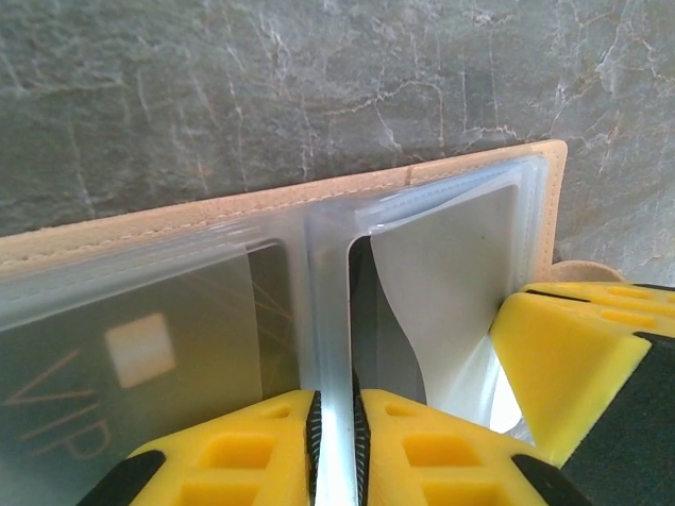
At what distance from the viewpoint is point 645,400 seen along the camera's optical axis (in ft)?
0.26

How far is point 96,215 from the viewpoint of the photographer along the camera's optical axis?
0.207 ft

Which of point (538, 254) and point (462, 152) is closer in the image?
point (462, 152)

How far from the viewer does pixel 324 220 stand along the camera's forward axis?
83mm

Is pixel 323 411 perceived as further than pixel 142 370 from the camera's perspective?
Yes

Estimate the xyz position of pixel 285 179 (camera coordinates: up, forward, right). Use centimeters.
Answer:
(1.4, 7.8, -1.0)

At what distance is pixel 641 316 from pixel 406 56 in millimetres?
77

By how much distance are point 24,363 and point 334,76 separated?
69mm

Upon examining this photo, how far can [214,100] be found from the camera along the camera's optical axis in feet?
0.22

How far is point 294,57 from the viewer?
7.1cm

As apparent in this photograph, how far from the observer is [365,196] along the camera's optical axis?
87 millimetres

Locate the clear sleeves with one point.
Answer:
(444, 253)

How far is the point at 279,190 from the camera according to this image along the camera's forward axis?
7.7 cm

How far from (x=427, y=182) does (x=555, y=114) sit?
0.05m

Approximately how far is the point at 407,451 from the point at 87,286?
0.06 metres

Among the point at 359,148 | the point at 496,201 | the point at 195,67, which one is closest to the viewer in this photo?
the point at 195,67

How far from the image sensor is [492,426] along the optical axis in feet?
0.49

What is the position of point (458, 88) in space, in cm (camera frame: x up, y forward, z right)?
(3.6, 9.3, 2.7)
